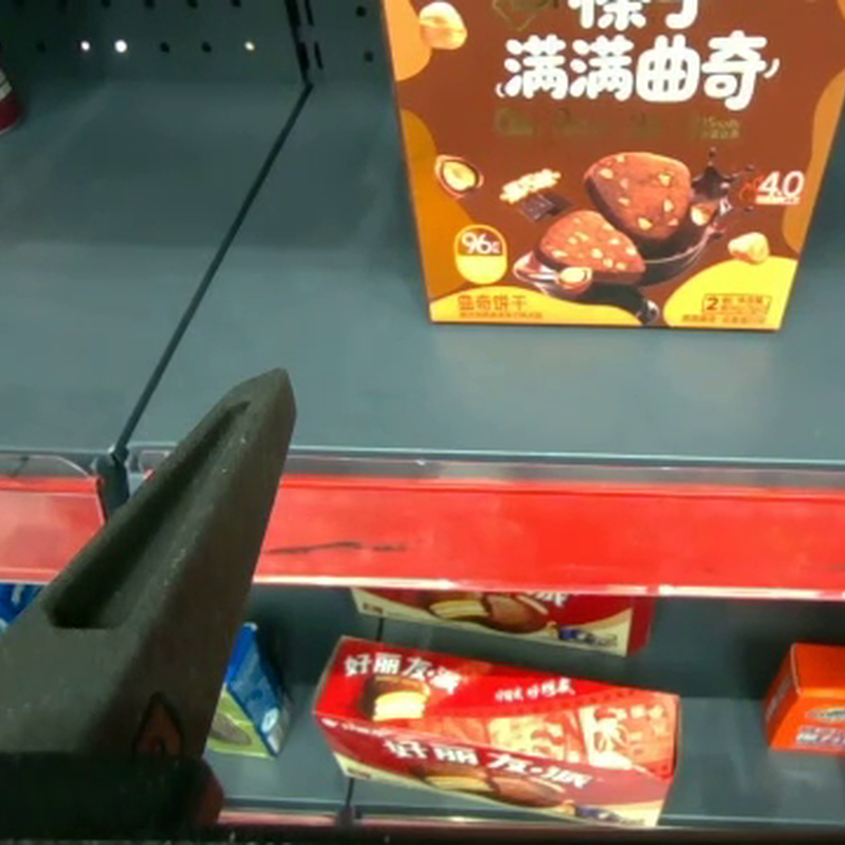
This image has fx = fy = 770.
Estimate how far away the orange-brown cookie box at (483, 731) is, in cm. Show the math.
Physical size ≈ 24.2 cm
Edge pixels: (318, 703), (674, 765)
Size in the image = √((674 - 318)² + (765 - 703)²) = 361 px
Distance = focal length × physical size / size in the image = 770 × 24.2 / 361 = 51.6 cm
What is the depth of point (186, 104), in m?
0.45
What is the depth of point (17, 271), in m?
0.34
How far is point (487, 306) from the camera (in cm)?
29.6
